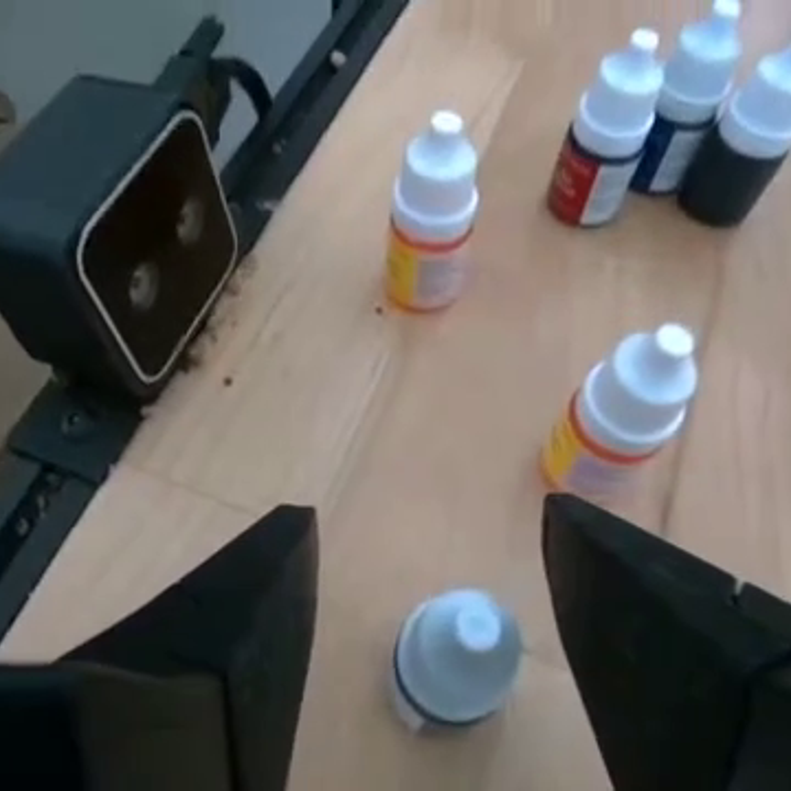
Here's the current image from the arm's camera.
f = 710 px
1. Were the wrist camera rolled upside down about its lens axis, would the tiny white-capped bottle at <436, 185> show up to the right or left of the small white-capped bottle at <627, 409>?
Right
2. In image coordinates where x increases rightward, what sign, positive or negative, does the horizontal displacement from the white cap at <620, 95> to the tiny white-capped bottle at <436, 185> have?
Negative
3. Which way should the white cap at <620, 95> slide to get farther from the centre of the photo, left or right?
Right
4. If the robot collected items in top-down order as shown in the photo, which of the small white-capped bottle at <627, 409> or the white cap at <620, 95> would be collected later?
The small white-capped bottle
5. Would the small white-capped bottle at <627, 409> mostly fit inside a crop of the image's right half?
Yes
